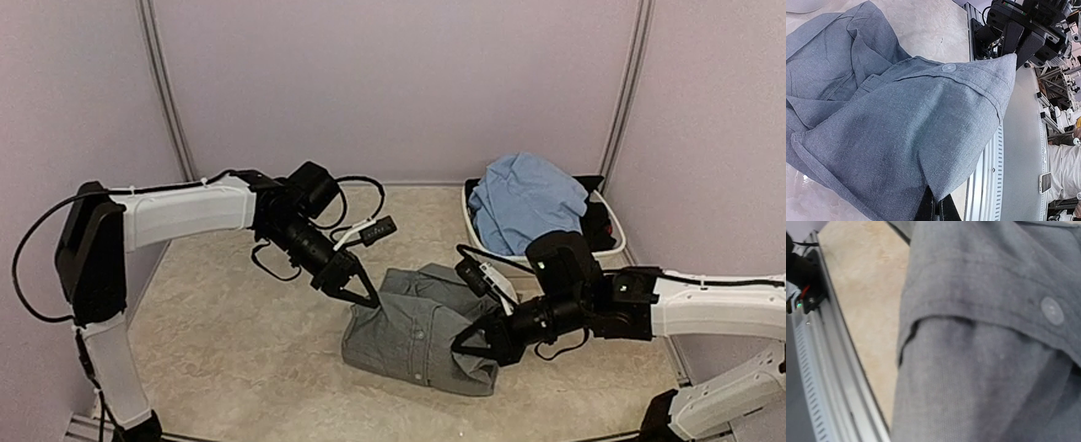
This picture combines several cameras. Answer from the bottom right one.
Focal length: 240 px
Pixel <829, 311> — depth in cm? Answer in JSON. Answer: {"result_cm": 41.3}
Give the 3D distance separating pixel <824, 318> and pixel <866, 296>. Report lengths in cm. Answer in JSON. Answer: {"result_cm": 10.5}
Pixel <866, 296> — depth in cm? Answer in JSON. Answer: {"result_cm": 37.5}
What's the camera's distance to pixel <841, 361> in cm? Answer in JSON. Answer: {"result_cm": 35.0}
